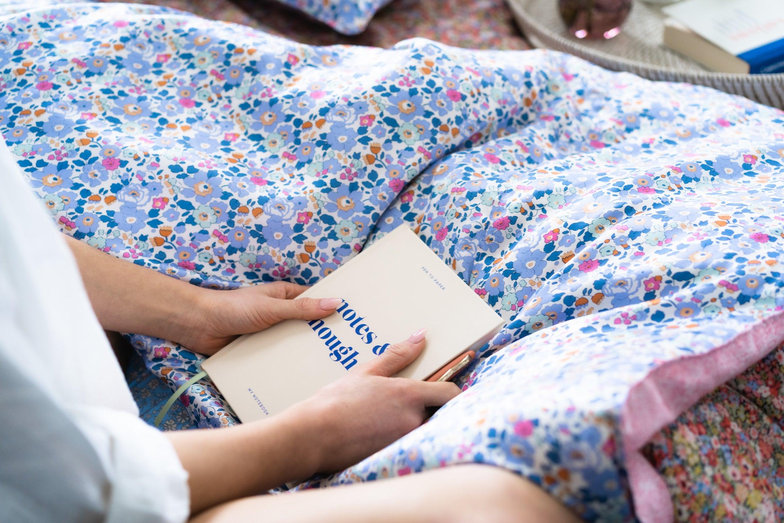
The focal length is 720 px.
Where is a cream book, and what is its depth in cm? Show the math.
Pixel: (357, 328)
Edge pixels: (215, 385), (465, 284)
Size in pixels = sqrt((465 - 215)^2 + (385 - 284)^2) = 270 px
Actual size ≈ 20.3 cm
Depth = focal length * actual size / size in pixels = 720 * 20.3 / 270 = 54.1 cm
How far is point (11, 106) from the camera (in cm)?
60.9
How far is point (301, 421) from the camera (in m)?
0.463
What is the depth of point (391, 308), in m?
0.546
